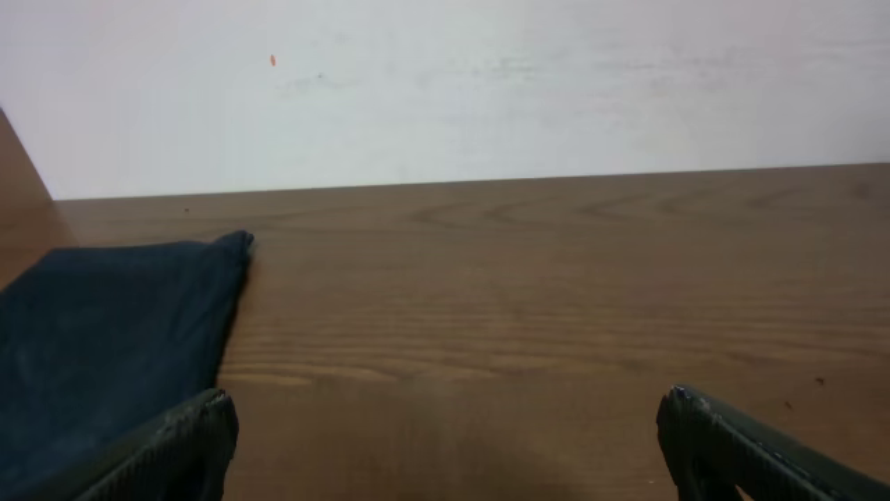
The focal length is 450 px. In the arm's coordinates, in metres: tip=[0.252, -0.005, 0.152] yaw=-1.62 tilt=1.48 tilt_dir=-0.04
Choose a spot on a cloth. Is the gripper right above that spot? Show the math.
Cloth: at (116, 313)
Where the gripper would land: below the picture
Gap right in the picture ~ -0.281 m
Gap up in the picture ~ 0.226 m
Picture right, in the arm's axes = (cos(yaw), sin(yaw)) = (cos(-1.62), sin(-1.62)) = (-0.049, -0.999)
Picture up, in the arm's axes = (-sin(yaw), cos(yaw)) = (0.999, -0.049)
Move = gap right * picture right + gap up * picture up = -0.281 * (-0.049, -0.999) + 0.226 * (0.999, -0.049) = (0.240, 0.270) m
New position = tip + move = (0.252, -0.005) + (0.240, 0.270) = (0.492, 0.265) m
Distance to move = sqrt(0.240**2 + 0.270**2) = 0.361 m
Lined up (within 0.02 m)? 0.361 >= 0.02, so no
